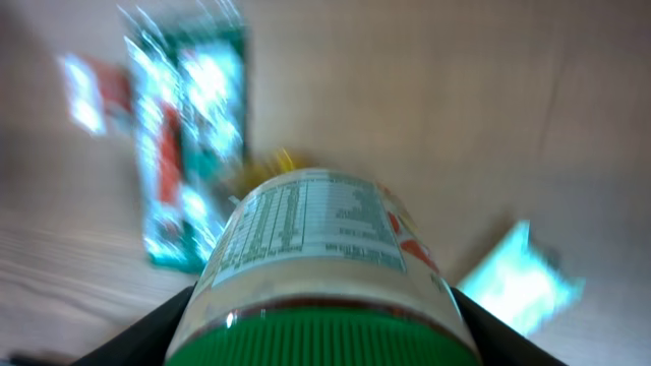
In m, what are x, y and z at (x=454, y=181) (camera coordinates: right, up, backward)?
(0.133, 0.001, -0.333)

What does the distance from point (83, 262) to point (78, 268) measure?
0.014 m

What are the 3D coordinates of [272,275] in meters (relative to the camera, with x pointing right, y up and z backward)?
(-0.010, -0.019, -0.066)

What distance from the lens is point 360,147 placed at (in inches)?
13.73

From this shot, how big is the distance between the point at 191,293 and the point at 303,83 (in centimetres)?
29.9

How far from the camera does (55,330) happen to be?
487 mm

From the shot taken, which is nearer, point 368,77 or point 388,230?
point 388,230

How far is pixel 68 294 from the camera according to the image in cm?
47.1

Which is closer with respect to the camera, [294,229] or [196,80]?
[294,229]

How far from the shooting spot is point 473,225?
0.335 metres

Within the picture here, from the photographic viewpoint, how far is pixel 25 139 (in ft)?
1.464

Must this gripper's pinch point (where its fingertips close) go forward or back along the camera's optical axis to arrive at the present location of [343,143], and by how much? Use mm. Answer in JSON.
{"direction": "forward", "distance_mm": 257}

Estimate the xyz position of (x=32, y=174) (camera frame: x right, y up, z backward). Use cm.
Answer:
(-40.2, 1.1, -45.3)

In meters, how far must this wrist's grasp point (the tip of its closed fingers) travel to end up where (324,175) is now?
0.037

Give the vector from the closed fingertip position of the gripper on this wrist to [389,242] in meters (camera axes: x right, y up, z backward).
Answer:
(0.016, 0.021, 0.017)

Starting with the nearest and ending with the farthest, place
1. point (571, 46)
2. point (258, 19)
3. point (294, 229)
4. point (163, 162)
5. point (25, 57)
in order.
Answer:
point (294, 229), point (571, 46), point (258, 19), point (163, 162), point (25, 57)

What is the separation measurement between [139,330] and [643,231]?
41.0cm

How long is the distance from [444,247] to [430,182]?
2.77 inches

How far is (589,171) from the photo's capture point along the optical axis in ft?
1.001

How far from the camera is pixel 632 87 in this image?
0.289 metres

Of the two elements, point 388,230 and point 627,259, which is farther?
point 627,259

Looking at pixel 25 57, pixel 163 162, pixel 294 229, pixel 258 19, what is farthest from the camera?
pixel 25 57

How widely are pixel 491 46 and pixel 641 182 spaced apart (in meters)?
0.183

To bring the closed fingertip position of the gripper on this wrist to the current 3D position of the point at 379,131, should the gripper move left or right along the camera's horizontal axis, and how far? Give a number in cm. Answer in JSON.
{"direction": "right", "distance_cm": 6.0}

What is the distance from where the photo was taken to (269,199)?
9.3 cm

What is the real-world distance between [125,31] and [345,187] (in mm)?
423

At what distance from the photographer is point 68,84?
1.375ft
